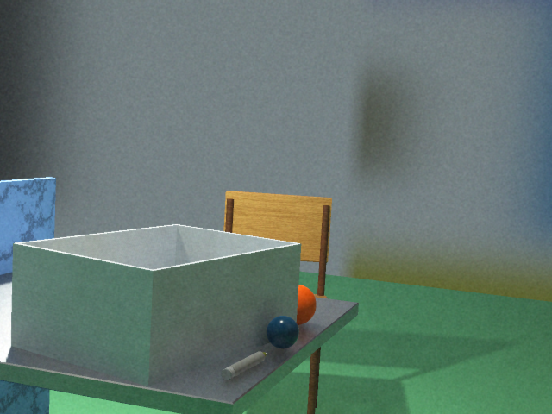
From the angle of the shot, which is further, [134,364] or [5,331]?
[5,331]

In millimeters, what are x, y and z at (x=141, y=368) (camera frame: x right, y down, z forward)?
(-195, 235, 1181)

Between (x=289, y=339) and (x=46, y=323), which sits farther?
(x=289, y=339)

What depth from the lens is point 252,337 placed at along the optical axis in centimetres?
138.8

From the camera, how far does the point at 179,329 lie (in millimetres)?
1222

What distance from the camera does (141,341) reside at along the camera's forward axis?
3.867 feet

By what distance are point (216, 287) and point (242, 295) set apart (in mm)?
78

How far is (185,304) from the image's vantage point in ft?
4.028

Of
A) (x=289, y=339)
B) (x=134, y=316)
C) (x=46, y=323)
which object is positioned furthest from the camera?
(x=289, y=339)

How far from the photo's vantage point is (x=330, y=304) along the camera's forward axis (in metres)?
1.759

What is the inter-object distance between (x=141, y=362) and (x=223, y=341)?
0.177m

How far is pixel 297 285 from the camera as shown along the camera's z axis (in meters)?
1.494

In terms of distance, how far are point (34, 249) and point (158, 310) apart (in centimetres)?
25.5

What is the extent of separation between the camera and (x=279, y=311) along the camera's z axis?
1451 millimetres

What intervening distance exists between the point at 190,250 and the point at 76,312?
0.409 metres

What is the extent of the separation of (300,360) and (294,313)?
0.361 feet

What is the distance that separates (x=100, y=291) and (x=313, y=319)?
53.5 centimetres

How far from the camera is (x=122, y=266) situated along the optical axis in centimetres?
119.0

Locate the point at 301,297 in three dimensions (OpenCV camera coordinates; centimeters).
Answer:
(4.8, 17.3, 153.5)

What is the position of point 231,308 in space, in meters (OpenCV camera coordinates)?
(-0.073, 0.166, 1.328)

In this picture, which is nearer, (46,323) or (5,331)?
(46,323)

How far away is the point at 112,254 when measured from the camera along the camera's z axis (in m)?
1.502

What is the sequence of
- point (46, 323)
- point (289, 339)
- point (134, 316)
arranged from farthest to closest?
point (289, 339), point (46, 323), point (134, 316)
